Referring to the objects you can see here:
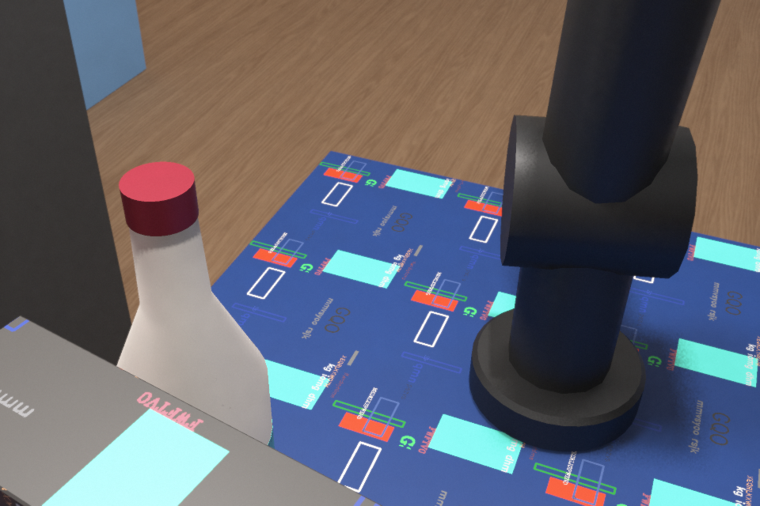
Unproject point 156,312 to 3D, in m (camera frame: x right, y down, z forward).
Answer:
(-0.097, 0.026, 0.374)

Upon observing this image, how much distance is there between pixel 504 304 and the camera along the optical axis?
75.5 centimetres

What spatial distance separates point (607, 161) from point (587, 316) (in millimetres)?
130

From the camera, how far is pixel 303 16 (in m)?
2.849

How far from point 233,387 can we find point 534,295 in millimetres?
260

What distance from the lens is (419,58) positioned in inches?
102.83

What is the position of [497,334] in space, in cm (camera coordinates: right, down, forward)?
(9.2, 6.3, 67.3)

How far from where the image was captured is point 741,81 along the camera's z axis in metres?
2.522

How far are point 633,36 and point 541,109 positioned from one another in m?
1.981

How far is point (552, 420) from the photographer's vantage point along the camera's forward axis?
0.606m

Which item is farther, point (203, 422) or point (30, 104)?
point (30, 104)

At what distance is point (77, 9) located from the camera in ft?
7.143

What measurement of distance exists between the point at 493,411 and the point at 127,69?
2.066m

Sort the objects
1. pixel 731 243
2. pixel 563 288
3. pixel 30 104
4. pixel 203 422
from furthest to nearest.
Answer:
pixel 30 104 > pixel 731 243 > pixel 563 288 > pixel 203 422

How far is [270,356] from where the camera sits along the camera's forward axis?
27.48 inches

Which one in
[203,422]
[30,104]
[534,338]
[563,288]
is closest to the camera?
[203,422]

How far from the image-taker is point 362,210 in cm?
86.6

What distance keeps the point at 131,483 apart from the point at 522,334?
1.327 feet

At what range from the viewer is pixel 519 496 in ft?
1.949

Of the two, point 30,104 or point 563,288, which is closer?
point 563,288

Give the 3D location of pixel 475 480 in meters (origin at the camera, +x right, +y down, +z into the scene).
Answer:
(0.067, 0.159, 0.604)

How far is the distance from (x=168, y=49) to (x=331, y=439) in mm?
2222
